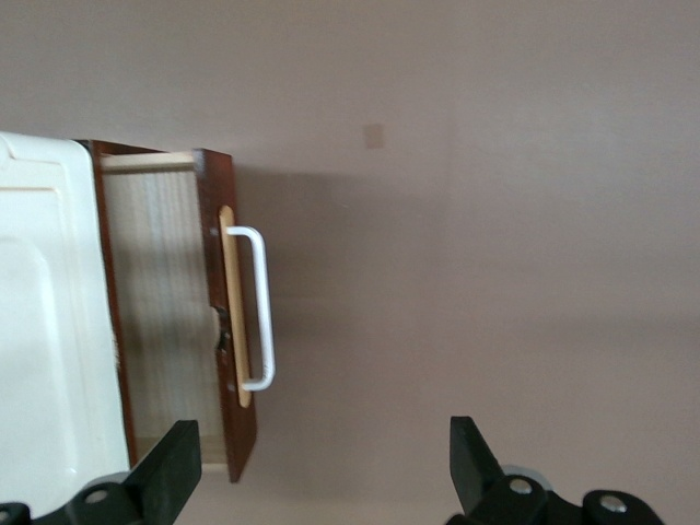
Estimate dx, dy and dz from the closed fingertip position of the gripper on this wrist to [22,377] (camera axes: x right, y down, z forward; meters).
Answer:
(-0.216, 0.023, 0.128)

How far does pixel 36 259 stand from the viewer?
302 mm

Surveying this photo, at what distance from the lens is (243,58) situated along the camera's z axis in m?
0.52

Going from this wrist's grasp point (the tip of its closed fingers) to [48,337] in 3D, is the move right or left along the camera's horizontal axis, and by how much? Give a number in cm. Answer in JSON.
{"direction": "left", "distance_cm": 21.3}

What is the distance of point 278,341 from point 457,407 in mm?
267

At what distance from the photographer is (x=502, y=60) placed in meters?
0.50

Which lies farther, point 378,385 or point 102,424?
point 378,385

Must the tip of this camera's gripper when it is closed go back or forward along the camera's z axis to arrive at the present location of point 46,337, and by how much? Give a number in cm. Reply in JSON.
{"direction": "forward", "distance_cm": 14.8}

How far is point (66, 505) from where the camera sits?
0.10 meters

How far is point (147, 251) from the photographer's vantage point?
1.352 feet

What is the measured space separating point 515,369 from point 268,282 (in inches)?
13.97

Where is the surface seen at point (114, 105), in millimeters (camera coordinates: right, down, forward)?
(-306, -208, 539)

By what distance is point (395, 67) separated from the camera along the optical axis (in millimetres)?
506

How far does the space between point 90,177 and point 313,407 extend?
0.41 metres

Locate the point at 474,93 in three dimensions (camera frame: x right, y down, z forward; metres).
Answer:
(0.145, -0.210, 0.506)

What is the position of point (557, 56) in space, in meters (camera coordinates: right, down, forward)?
(0.238, -0.248, 0.492)

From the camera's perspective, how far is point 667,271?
533 mm

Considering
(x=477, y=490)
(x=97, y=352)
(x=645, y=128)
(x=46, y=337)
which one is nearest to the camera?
(x=477, y=490)

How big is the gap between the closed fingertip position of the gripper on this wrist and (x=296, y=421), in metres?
0.49

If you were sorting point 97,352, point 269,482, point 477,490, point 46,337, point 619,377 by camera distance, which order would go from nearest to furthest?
point 477,490, point 46,337, point 97,352, point 619,377, point 269,482

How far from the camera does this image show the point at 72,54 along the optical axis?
1.736ft

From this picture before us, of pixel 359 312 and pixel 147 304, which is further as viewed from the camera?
pixel 359 312

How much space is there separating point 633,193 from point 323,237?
38.9cm

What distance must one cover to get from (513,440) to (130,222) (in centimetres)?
55.8

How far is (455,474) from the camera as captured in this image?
13.9 centimetres

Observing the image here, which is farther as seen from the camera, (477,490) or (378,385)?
(378,385)

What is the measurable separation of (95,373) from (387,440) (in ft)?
1.31
